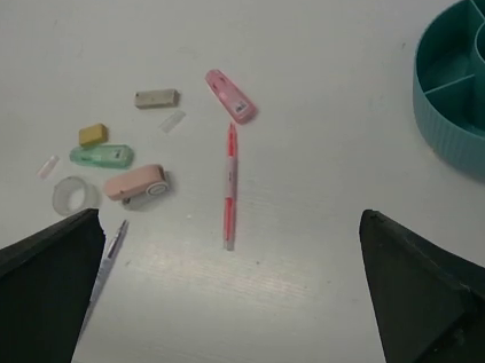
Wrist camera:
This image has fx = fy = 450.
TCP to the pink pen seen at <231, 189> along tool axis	20.9 cm
